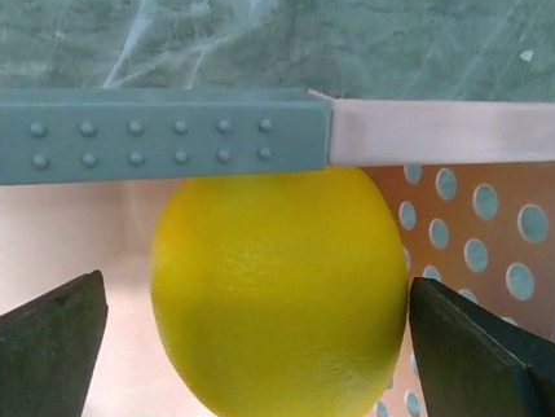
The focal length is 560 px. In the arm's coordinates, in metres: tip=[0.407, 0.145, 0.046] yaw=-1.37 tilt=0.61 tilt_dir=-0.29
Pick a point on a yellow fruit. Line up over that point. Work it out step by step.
Yellow fruit: pixel (278, 266)
Going straight down, the gripper lands at: (257, 288)
Error right in the image ≈ -0.002 m
Error up in the image ≈ 0.018 m
Image right, in the arm's axes = (cos(yaw), sin(yaw)) = (cos(-1.37), sin(-1.37)) = (0.199, -0.980)
Image up, in the arm's axes = (-sin(yaw), cos(yaw)) = (0.980, 0.199)
Move = error right × image right + error up × image up = -0.002 × (0.199, -0.980) + 0.018 × (0.980, 0.199) = (0.017, 0.006) m
Target = tip + move = (0.407, 0.145) + (0.017, 0.006) = (0.424, 0.151) m
Length of the move = √(0.017² + 0.006²) = 0.018 m
Lined up to begin with (within 0.02 m)? 0.018 < 0.02, so yes
